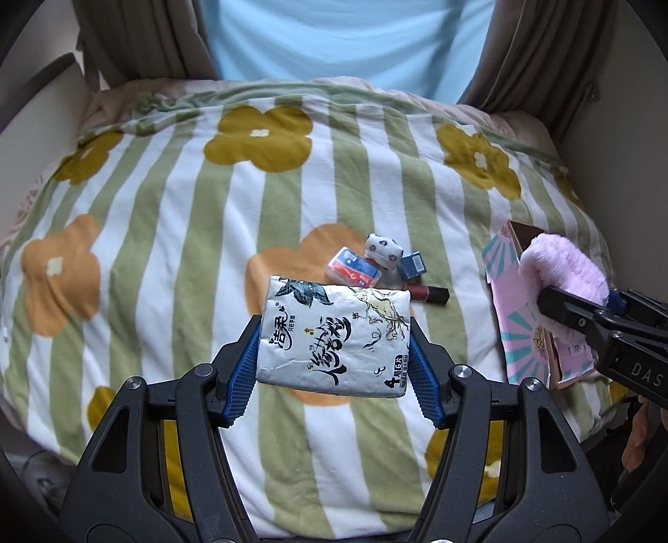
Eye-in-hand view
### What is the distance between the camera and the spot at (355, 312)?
3.9 in.

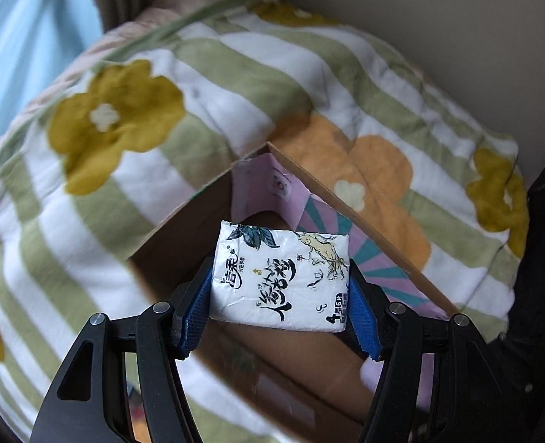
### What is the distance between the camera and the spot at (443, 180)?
12.0 in.

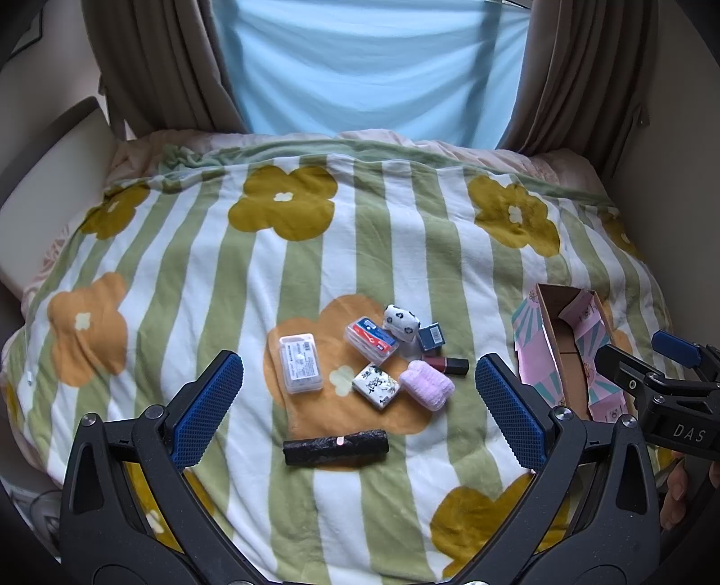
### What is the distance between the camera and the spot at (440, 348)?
17.8 in.

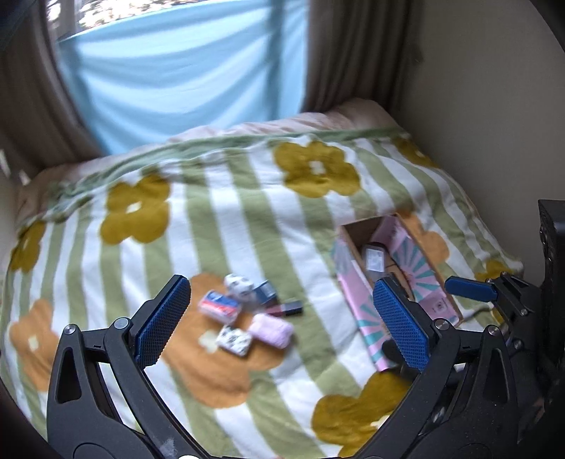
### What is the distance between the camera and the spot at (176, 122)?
34.8 in.

